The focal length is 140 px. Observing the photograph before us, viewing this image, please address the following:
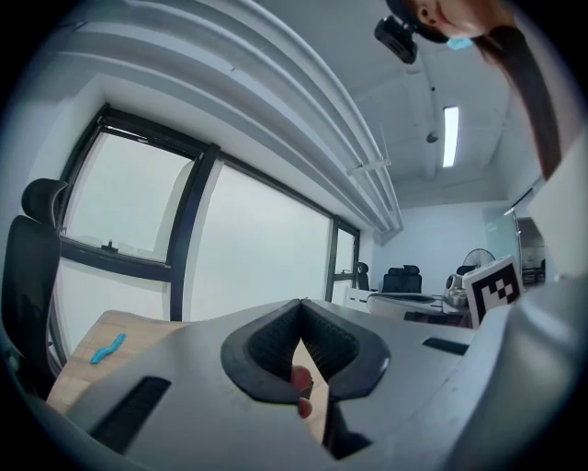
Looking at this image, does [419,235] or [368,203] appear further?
[419,235]

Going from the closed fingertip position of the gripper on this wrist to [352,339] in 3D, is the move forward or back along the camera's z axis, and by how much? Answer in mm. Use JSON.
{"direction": "back", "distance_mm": 57}

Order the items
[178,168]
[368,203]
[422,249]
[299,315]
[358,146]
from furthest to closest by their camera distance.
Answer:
1. [422,249]
2. [368,203]
3. [358,146]
4. [178,168]
5. [299,315]

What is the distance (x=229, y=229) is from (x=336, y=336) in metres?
1.058

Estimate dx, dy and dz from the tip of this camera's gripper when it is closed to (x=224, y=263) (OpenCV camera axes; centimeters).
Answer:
(-54.0, 16.7, 82.7)

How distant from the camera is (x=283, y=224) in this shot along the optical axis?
1347mm

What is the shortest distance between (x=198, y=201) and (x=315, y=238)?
1.295 meters

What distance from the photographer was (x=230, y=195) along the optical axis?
98.3 cm

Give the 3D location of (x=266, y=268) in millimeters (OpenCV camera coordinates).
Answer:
(-269, 308, 1193)

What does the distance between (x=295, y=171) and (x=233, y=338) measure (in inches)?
45.20

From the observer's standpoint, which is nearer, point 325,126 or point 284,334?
point 284,334

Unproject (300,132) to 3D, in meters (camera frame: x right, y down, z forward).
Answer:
(0.028, -0.770, 0.923)

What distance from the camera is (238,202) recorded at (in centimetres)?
103.1

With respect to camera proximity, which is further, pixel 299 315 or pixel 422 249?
pixel 422 249

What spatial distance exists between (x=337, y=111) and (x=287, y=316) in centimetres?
107.9

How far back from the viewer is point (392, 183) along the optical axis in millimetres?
3155

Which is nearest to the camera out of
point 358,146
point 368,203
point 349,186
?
point 358,146

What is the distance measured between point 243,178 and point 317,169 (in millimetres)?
673

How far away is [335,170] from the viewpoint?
132.3 centimetres

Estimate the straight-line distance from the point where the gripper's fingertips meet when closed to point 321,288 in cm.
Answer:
179.2

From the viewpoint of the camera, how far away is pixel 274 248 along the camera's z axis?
125.7cm

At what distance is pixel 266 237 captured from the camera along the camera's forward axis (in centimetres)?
120.6

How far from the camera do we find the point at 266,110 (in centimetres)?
74.6

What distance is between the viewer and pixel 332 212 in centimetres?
184.3

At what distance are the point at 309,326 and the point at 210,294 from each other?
1049 millimetres

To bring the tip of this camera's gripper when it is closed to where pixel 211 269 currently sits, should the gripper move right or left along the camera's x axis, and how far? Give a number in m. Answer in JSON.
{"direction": "left", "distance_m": 0.608}

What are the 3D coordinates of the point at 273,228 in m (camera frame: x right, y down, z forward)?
(-0.220, -0.046, 1.262)
